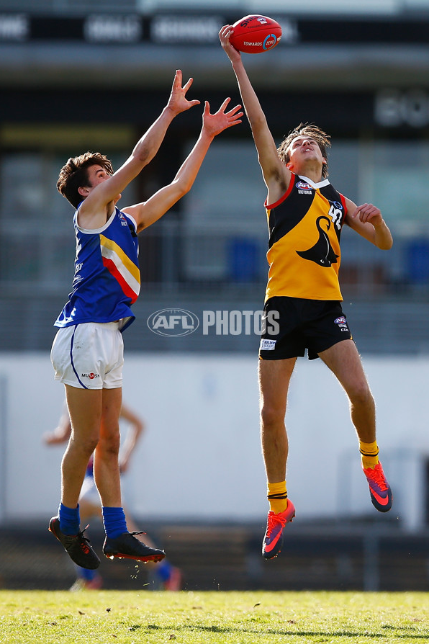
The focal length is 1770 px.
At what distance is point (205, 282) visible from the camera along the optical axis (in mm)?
27985

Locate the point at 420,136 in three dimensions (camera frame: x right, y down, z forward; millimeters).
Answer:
(4012, -3606, 34439)

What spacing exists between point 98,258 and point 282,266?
132 centimetres

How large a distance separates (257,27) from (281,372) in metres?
2.32

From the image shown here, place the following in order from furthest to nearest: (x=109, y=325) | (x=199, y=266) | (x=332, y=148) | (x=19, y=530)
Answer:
(x=332, y=148) → (x=199, y=266) → (x=19, y=530) → (x=109, y=325)

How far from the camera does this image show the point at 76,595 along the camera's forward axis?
50.3ft

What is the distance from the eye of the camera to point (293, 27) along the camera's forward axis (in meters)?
31.2

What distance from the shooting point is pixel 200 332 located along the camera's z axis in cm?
2530

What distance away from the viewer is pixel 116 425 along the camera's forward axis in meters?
11.2

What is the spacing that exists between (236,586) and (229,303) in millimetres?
4931

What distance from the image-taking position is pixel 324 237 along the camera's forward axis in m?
11.7

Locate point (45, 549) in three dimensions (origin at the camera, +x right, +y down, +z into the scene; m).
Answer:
(-2.32, 3.12, 24.30)

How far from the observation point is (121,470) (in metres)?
17.5

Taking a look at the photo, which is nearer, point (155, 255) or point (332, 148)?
point (155, 255)

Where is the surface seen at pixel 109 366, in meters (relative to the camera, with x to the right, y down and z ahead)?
(-0.66, 0.28, 11.03)

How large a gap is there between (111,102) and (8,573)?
1186cm

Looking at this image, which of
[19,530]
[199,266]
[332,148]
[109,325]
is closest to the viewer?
[109,325]

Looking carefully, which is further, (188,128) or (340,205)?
(188,128)

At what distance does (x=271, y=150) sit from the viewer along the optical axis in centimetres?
1146

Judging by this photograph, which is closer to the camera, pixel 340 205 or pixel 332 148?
pixel 340 205

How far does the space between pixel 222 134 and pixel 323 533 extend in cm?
1235

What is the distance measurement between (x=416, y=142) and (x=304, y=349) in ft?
76.0

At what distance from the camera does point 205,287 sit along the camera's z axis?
1085 inches
